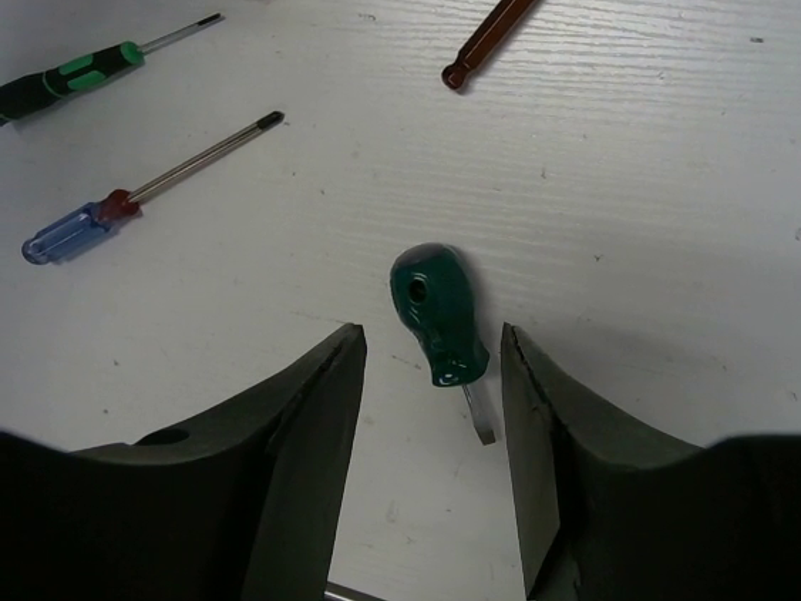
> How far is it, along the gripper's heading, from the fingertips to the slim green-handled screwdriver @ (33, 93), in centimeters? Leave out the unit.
16.2
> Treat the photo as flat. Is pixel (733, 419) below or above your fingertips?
below
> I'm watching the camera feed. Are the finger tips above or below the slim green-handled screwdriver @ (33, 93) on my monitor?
below
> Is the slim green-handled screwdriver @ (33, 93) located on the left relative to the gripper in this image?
yep
